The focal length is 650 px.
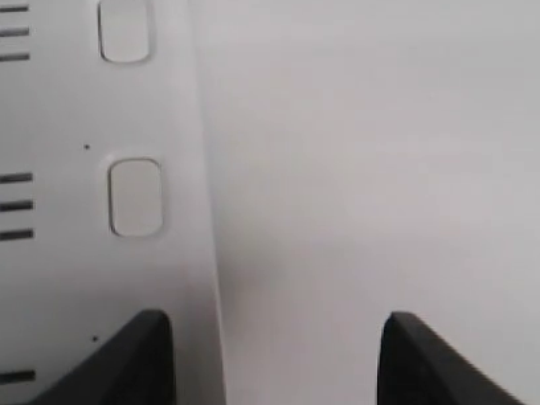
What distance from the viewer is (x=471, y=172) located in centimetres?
18.2

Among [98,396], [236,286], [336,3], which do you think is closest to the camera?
[98,396]

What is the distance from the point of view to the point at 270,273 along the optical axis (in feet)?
0.56

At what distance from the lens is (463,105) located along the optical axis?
0.19 metres

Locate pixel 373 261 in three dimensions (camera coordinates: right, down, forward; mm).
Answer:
(28, 16, 172)

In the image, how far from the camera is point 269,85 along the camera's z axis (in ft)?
0.60

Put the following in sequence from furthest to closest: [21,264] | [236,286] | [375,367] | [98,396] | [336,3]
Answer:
[336,3]
[236,286]
[21,264]
[375,367]
[98,396]

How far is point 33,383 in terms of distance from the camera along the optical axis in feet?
0.43

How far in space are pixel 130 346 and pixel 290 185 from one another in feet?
0.28

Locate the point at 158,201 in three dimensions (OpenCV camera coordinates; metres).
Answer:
(-0.025, 0.000, 0.146)

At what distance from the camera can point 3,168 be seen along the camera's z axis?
0.14 m

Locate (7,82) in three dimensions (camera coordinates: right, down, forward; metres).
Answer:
(-0.060, -0.027, 0.149)

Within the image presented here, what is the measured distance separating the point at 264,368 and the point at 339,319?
0.075ft

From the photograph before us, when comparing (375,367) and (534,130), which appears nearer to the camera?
(375,367)

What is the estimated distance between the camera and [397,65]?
190mm

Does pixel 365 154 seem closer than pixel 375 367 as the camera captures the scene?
No

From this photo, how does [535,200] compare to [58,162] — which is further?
[535,200]

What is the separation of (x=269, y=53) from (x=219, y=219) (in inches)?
2.02

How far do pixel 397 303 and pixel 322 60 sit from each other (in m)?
0.07

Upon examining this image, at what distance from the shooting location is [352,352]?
0.17 metres

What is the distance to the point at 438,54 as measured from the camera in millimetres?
192

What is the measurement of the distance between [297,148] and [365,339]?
0.178 feet

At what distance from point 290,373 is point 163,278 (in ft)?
0.14
